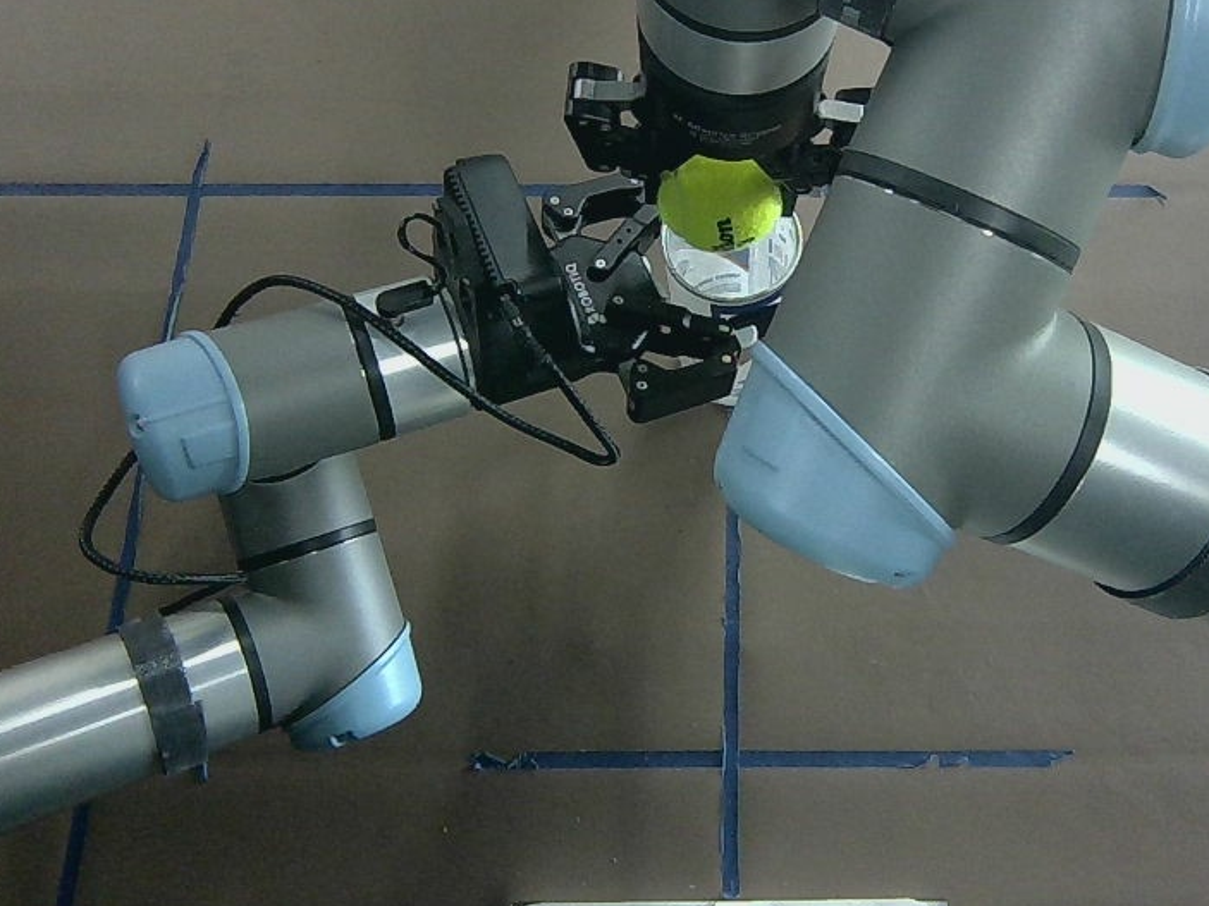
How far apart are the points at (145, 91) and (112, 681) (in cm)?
51.9
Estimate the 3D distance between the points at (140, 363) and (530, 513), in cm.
31.3
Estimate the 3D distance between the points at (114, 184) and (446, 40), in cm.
26.7
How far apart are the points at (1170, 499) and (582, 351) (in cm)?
34.1
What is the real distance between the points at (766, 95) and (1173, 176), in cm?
54.5
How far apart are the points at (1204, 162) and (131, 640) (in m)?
0.77
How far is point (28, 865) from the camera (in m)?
0.73
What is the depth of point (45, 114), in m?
0.92
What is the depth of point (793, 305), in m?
0.34
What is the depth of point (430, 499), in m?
0.82
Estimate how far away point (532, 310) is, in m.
0.60
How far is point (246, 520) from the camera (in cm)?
64.3
